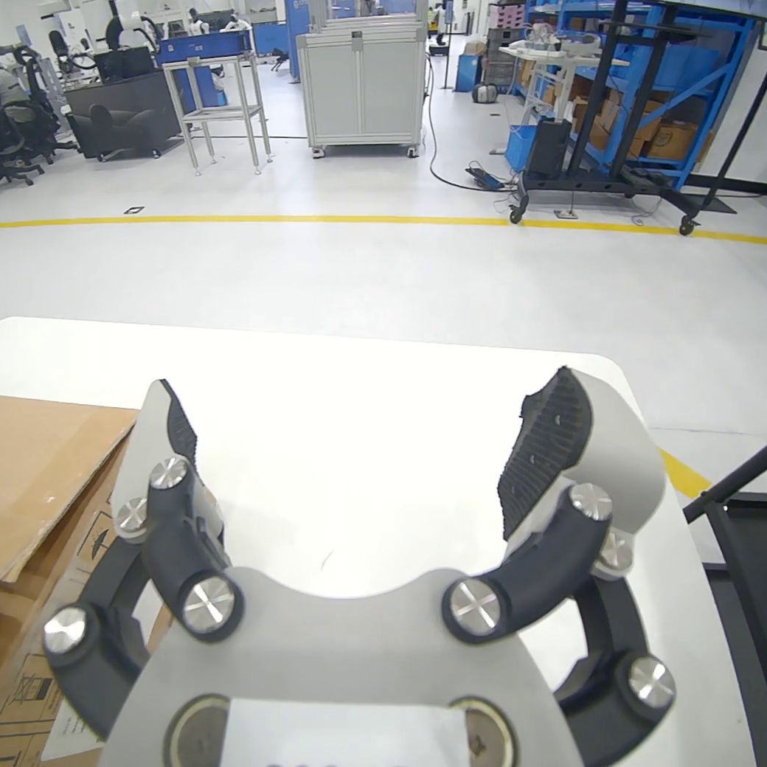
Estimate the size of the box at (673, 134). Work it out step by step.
True size: about 24.5 cm
Edges: (664, 158), (679, 121)
Apparent size = sqrt((679 - 664)^2 + (158 - 121)^2) = 40 px
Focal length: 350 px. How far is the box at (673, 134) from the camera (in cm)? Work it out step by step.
Depth = focal length * true size / apparent size = 350 * 24.5 / 40 = 214.4 cm
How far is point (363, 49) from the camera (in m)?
2.509
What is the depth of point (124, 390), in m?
0.479
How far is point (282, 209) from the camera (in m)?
2.399
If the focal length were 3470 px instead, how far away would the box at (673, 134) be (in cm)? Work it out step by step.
Depth = focal length * true size / apparent size = 3470 * 24.5 / 40 = 2125.4 cm
